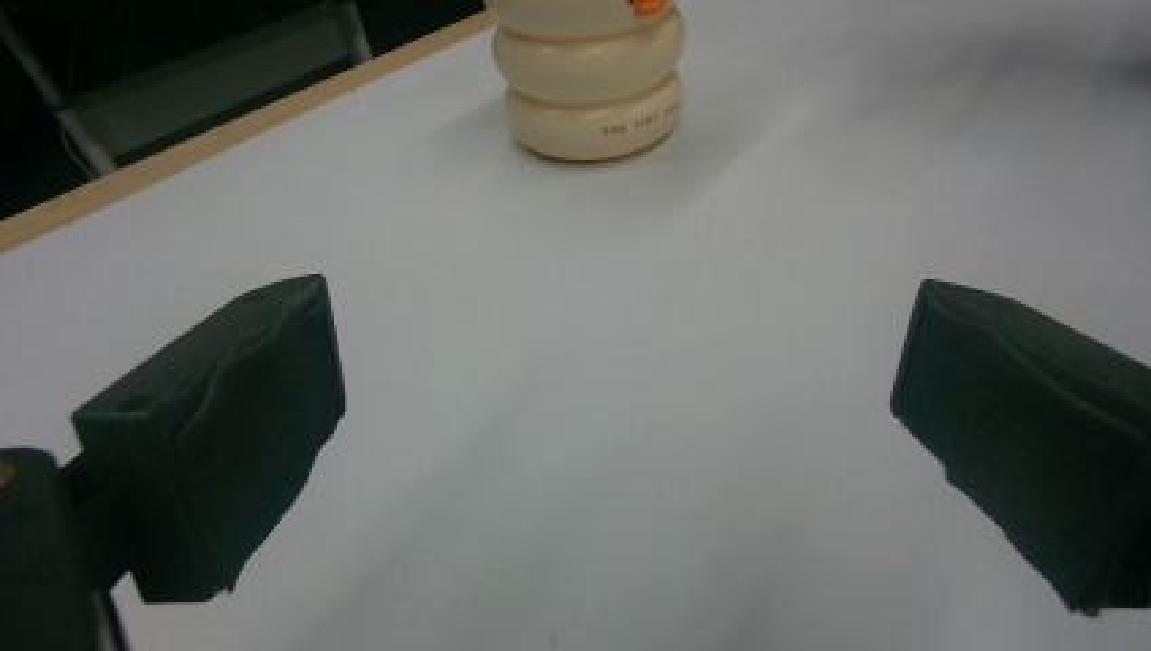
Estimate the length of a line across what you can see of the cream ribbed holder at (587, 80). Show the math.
Physical span ≈ 9.4 cm
Edges: (506, 81), (680, 81)
Span in the image = 680 - 506 = 174 px
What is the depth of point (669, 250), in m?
0.264
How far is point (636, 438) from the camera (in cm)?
19.3
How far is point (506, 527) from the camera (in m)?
0.174
